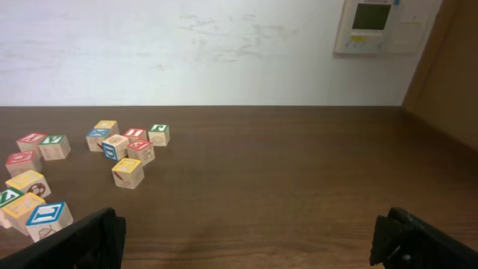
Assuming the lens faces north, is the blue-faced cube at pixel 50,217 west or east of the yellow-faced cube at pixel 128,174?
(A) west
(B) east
(A) west

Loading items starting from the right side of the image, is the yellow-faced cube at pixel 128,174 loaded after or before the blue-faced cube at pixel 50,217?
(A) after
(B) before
(B) before

